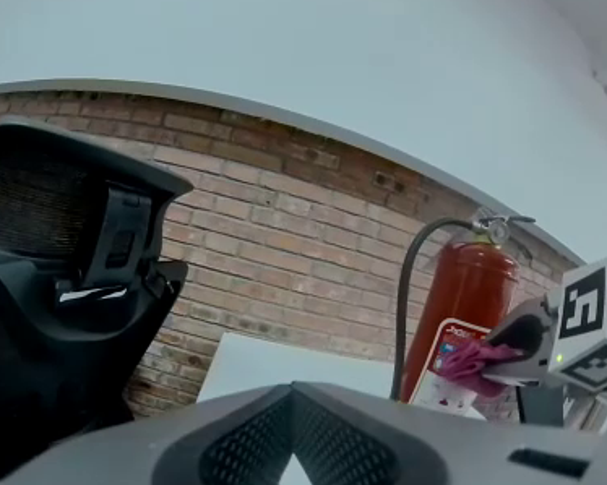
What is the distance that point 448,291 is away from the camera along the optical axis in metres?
0.321

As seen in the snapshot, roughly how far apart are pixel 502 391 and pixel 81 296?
1.694 feet

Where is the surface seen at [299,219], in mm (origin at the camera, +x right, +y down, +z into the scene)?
(-13, -73, 784)

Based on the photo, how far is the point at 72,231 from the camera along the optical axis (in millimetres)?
195

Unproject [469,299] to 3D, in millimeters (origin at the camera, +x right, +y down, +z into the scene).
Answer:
(228, 74, 296)

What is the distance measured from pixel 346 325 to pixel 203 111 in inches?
34.28

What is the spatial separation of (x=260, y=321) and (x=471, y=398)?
0.627 m

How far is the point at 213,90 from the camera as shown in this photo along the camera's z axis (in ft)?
1.940

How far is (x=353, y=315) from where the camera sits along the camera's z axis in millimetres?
819

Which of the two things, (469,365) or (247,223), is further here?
(247,223)

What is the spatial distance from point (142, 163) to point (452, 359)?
428 mm

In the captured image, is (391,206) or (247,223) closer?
(247,223)

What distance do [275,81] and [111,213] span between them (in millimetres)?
594

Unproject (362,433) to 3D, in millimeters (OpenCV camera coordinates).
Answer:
(20, 61, 64)

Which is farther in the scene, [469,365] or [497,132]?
[497,132]

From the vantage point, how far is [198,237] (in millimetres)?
735

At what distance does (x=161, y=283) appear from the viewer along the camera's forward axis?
320 mm

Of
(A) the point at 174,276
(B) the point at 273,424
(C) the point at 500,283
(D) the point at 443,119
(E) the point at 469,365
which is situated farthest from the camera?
(D) the point at 443,119

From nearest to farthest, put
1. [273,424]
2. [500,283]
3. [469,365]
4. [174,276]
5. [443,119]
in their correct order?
1. [273,424]
2. [469,365]
3. [500,283]
4. [174,276]
5. [443,119]

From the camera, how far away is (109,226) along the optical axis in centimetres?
20.6

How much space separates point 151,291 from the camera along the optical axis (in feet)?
0.979

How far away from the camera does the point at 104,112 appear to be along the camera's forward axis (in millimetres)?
668

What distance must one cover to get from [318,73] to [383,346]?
0.923 m
